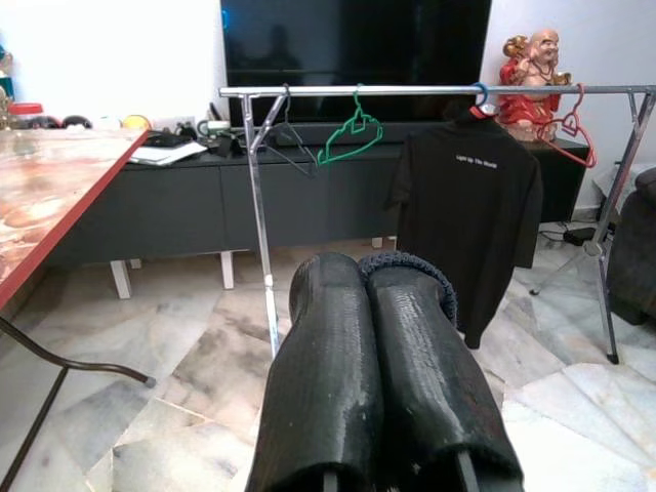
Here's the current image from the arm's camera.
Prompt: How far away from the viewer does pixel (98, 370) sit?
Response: approximately 113.8cm

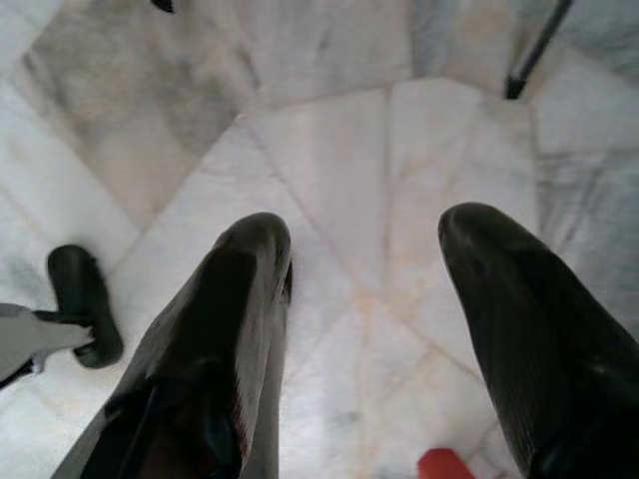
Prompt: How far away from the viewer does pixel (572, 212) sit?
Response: approximately 67.5cm

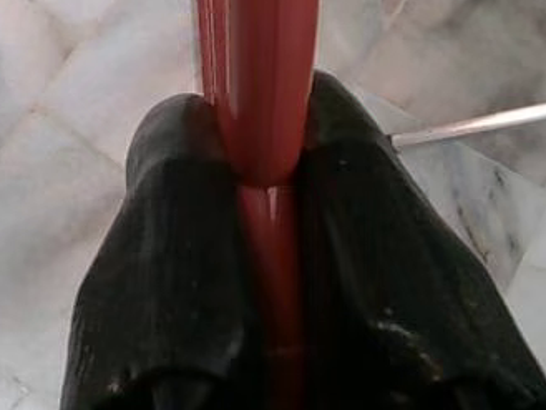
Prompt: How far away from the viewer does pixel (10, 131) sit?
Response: approximately 76.9cm

